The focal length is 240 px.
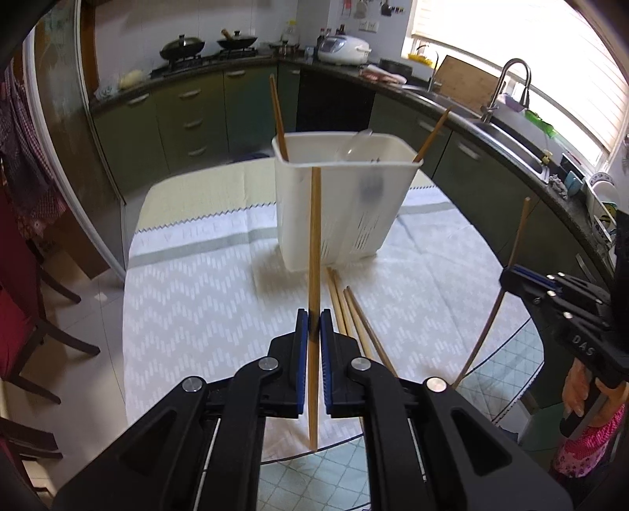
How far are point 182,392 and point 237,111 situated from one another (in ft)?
5.86

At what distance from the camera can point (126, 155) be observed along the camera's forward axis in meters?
1.12

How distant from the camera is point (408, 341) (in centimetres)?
26.5

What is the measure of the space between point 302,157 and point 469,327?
0.31 metres

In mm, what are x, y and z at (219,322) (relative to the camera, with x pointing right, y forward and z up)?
(-108, 260, -75)

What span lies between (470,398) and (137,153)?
184.9cm

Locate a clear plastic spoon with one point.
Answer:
(354, 145)

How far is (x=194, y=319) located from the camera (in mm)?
257

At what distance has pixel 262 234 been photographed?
345mm

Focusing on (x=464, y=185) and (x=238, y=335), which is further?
(x=464, y=185)

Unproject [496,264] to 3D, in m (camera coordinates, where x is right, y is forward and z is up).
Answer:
(0.345, 0.358, -0.013)

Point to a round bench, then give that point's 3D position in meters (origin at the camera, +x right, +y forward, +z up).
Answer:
[188, 315], at (-0.149, 0.259, -0.069)

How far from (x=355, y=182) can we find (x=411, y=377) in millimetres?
221

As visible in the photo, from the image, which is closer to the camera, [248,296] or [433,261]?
[248,296]

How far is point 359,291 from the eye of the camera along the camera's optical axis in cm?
30.3

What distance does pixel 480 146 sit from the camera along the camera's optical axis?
628 millimetres

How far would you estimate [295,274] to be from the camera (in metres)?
0.31

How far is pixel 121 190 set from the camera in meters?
1.26

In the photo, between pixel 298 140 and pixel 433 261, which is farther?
pixel 433 261
